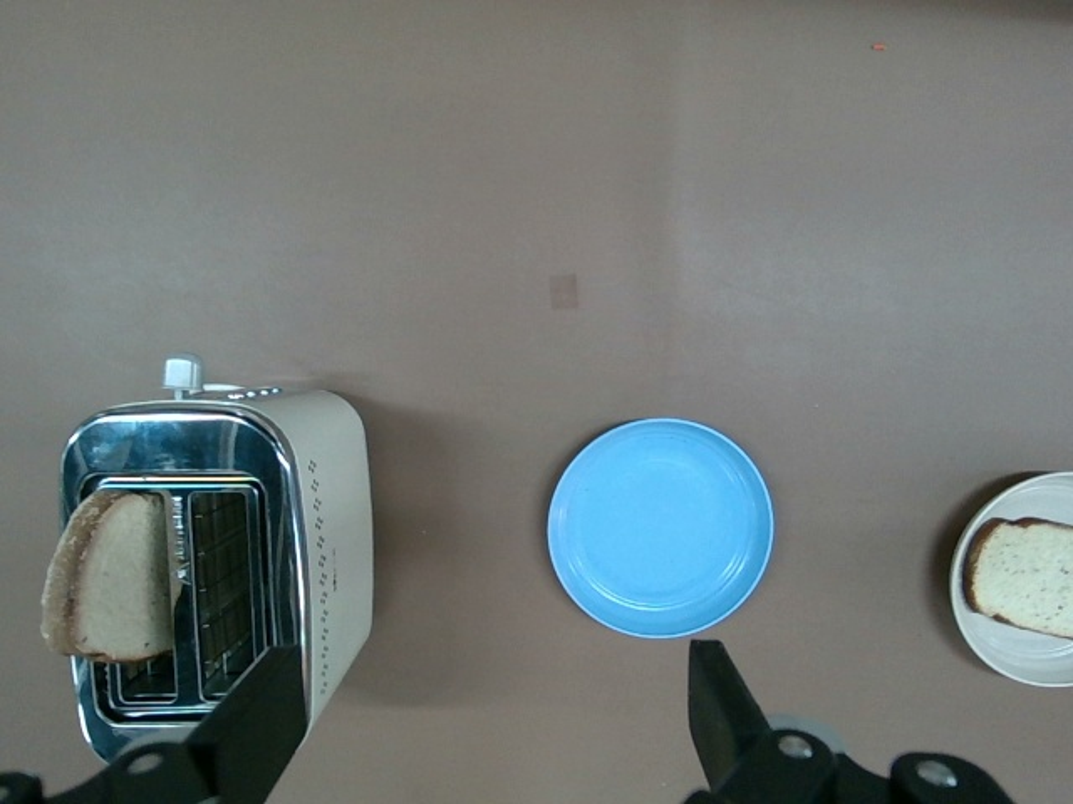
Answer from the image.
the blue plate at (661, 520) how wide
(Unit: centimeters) 19.7 centimeters
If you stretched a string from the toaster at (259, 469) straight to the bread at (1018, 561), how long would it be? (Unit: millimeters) 637 millimeters
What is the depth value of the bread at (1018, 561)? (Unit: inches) 22.8 inches
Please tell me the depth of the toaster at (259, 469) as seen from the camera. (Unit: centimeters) 40.4 centimeters
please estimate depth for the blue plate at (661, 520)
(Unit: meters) 0.585 meters
